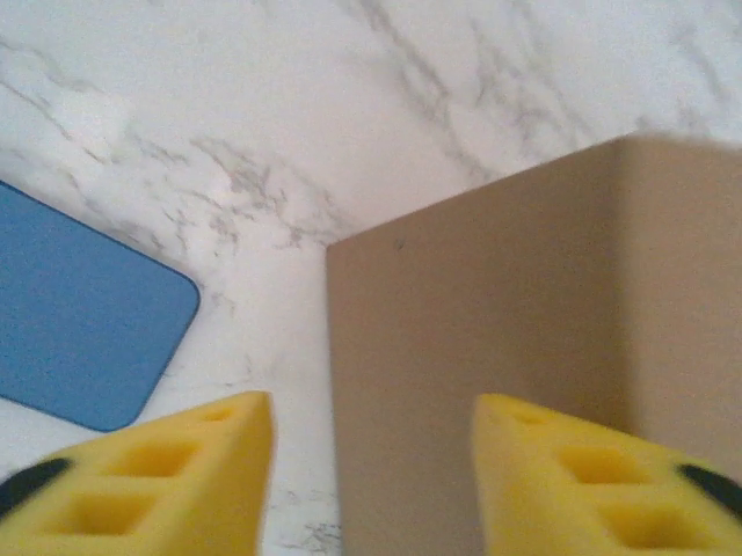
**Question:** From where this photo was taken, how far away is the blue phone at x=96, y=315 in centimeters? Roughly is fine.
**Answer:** ~18 cm

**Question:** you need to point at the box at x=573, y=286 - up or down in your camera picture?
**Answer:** up

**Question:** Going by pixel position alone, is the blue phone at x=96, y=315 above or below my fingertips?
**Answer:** above

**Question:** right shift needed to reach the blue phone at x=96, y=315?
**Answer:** no

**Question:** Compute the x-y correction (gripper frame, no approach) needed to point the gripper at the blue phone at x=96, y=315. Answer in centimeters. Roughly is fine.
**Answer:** 11 cm left, 3 cm down

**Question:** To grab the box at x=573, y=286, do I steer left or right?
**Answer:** right

